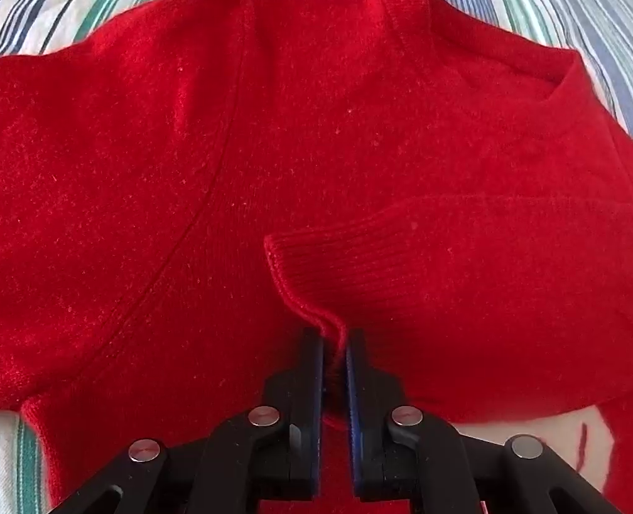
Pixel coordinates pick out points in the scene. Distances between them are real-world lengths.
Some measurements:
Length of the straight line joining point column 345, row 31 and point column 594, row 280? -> Around 171 mm.
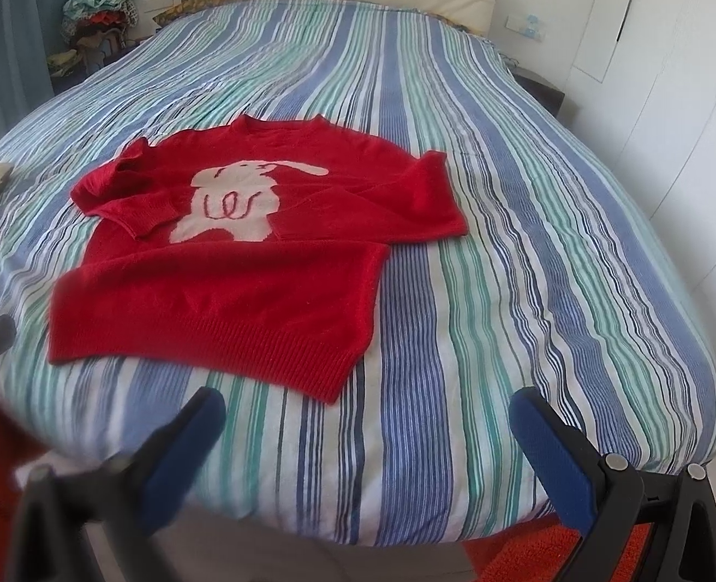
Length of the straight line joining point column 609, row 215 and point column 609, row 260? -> Around 123 mm.
